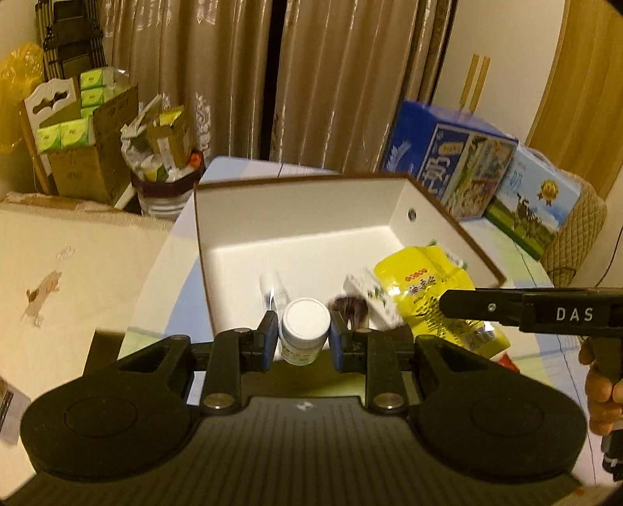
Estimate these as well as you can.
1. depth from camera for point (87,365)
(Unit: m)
~0.374 metres
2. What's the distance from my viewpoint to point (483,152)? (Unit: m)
~0.462 metres
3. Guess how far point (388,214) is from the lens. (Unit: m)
~0.511 metres
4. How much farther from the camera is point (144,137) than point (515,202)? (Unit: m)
~0.365 metres
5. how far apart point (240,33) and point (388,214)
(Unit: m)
~1.216 metres
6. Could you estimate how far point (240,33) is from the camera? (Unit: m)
~1.094 metres
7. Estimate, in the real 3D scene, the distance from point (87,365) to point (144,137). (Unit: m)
~0.850 metres
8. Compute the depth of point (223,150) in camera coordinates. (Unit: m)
~1.575 metres
